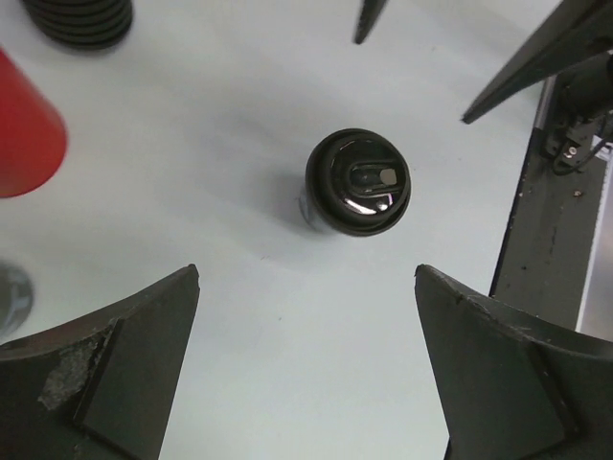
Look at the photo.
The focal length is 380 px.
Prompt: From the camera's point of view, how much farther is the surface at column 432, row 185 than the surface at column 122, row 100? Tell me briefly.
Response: That's about 7.4 cm.

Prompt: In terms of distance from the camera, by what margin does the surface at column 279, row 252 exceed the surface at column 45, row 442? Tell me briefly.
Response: I'd say 30.3 cm.

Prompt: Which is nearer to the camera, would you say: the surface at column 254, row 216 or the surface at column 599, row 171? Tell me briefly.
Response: The surface at column 254, row 216 is nearer the lens.

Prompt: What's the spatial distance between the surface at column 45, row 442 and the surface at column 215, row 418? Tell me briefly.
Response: They're about 29.6 cm apart.

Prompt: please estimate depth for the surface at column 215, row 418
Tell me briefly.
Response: The depth is 33.2 cm.

